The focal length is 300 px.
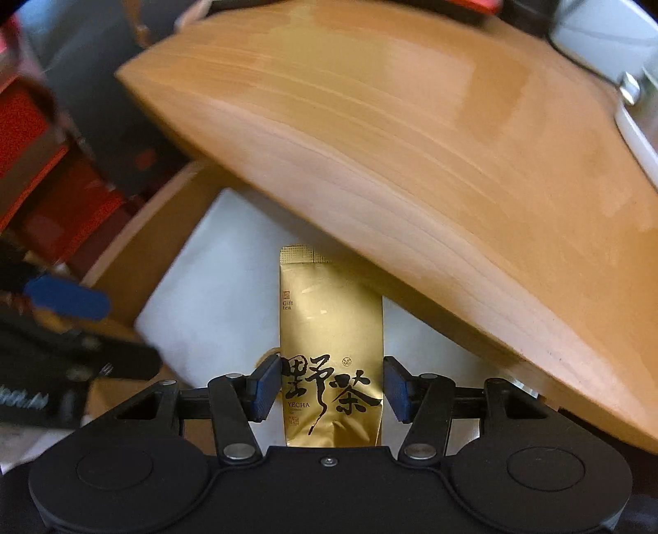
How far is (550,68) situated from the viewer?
15.7 centimetres

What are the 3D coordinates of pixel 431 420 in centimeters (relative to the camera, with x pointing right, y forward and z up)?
(2.4, 6.8, -3.3)

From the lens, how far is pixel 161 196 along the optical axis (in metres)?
0.20

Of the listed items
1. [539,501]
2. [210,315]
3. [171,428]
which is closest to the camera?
[539,501]

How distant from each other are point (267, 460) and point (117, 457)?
0.03 metres

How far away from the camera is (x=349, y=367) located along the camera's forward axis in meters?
0.13

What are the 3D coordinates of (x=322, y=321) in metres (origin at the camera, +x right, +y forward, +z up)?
(-0.004, 0.130, -0.014)

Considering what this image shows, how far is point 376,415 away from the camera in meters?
0.13

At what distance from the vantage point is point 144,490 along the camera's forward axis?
0.04 metres

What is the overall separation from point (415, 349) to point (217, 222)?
195mm

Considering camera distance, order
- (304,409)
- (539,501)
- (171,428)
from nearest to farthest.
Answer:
(539,501)
(171,428)
(304,409)

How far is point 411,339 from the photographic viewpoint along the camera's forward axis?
219 mm

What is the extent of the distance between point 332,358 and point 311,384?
0.047 feet

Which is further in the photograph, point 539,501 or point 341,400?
point 341,400

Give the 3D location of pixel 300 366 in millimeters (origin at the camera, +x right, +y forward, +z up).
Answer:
(-13, 127, -33)

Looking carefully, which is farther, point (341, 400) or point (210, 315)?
point (210, 315)

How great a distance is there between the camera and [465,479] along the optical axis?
4.5 cm

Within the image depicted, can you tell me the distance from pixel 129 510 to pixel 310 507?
0.105 ft

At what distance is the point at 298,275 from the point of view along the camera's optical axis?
5.26 inches

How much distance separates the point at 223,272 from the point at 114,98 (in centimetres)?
21.3

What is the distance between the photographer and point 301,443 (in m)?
0.12

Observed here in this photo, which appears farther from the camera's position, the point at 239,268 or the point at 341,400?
the point at 239,268

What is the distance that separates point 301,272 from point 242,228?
0.466 feet
